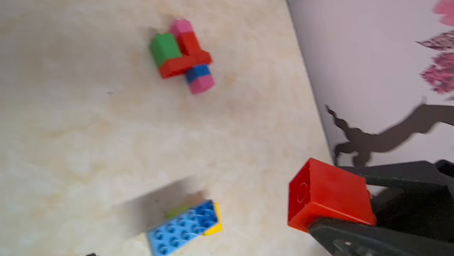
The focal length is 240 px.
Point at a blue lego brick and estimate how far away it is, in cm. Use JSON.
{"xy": [166, 237], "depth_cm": 28.3}
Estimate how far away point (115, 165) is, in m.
0.321
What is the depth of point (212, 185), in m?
0.410
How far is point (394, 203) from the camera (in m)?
0.171
